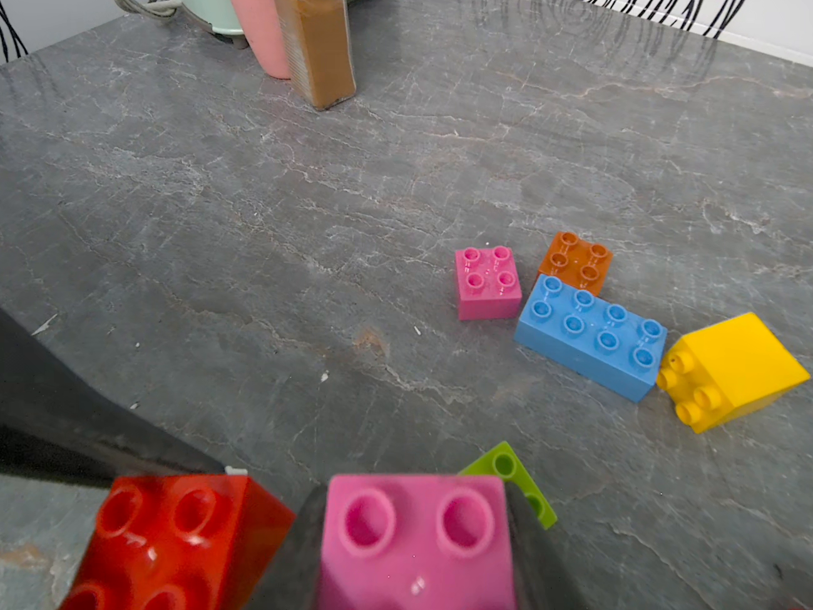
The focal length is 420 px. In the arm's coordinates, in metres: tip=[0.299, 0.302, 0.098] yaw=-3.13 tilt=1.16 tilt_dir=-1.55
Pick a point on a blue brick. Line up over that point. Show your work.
Blue brick: pixel (581, 331)
Spot straight below the gripper: (415, 505)
Error right in the picture: about 0.076 m
Error up in the picture: about 0.082 m
Picture right, in the arm's axes = (cos(yaw), sin(yaw)) = (cos(-3.13), sin(-3.13)) = (-1.000, -0.012)
Picture up, in the arm's axes = (-sin(yaw), cos(yaw)) = (0.012, -1.000)
Move = error right * picture right + error up * picture up = 0.076 * (-1.000, -0.012) + 0.082 * (0.012, -1.000) = (-0.075, -0.083) m
New position = tip + move = (0.299, 0.302) + (-0.075, -0.083) = (0.224, 0.219) m
Distance to move = sqrt((-0.075)^2 + (-0.083)^2) = 0.112 m
Lined up to begin with (within 0.02 m)? 0.112 >= 0.02, so no
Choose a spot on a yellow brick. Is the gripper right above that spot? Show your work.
Yellow brick: pixel (727, 367)
Spot straight below the gripper: (415, 505)
Error right in the picture: about 0.129 m
Error up in the picture: about 0.061 m
Picture right, in the arm's axes = (cos(yaw), sin(yaw)) = (cos(-3.13), sin(-3.13)) = (-1.000, -0.012)
Picture up, in the arm's axes = (-sin(yaw), cos(yaw)) = (0.012, -1.000)
Move = error right * picture right + error up * picture up = 0.129 * (-1.000, -0.012) + 0.061 * (0.012, -1.000) = (-0.128, -0.063) m
New position = tip + move = (0.299, 0.302) + (-0.128, -0.063) = (0.171, 0.239) m
Distance to move = sqrt((-0.128)^2 + (-0.063)^2) = 0.143 m
Lined up (within 0.02 m)? 0.143 >= 0.02, so no
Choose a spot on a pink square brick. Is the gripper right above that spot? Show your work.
Pink square brick: pixel (414, 545)
Spot straight below the gripper: (415, 505)
Error right in the picture: about 0.000 m
Error up in the picture: about -0.011 m
Picture right, in the arm's axes = (cos(yaw), sin(yaw)) = (cos(-3.13), sin(-3.13)) = (-1.000, -0.012)
Picture up, in the arm's axes = (-sin(yaw), cos(yaw)) = (0.012, -1.000)
Move = error right * picture right + error up * picture up = 0.000 * (-1.000, -0.012) + (-0.011) * (0.012, -1.000) = (0.000, 0.011) m
New position = tip + move = (0.299, 0.302) + (0.000, 0.011) = (0.299, 0.313) m
Distance to move = sqrt(0.000^2 + 0.011^2) = 0.011 m
Lined up (within 0.02 m)? 0.011 < 0.02, so yes
